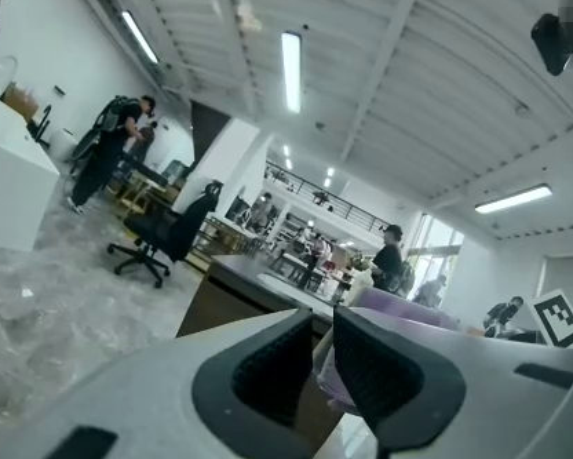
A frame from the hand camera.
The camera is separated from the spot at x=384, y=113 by 217.7 centimeters.
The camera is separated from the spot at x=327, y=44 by 167.0 centimeters.
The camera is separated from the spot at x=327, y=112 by 278.2 centimeters.
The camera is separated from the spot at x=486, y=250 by 329.5 centimeters.
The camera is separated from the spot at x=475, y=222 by 314.0 centimeters.
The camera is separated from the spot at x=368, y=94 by 189.2 centimeters.
